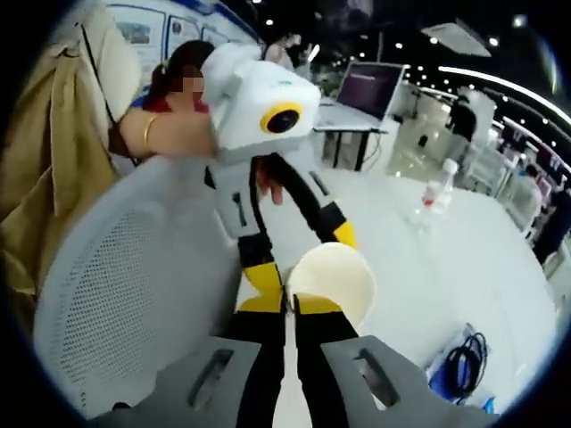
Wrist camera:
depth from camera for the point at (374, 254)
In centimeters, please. Approximately 31.0 cm
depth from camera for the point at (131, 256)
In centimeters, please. Approximately 13.1 cm
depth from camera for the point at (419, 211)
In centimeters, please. Approximately 42.0 cm
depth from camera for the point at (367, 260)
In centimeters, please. Approximately 29.9 cm
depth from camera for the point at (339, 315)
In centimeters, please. Approximately 7.8 cm
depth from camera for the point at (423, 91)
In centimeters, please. Approximately 313.3 cm
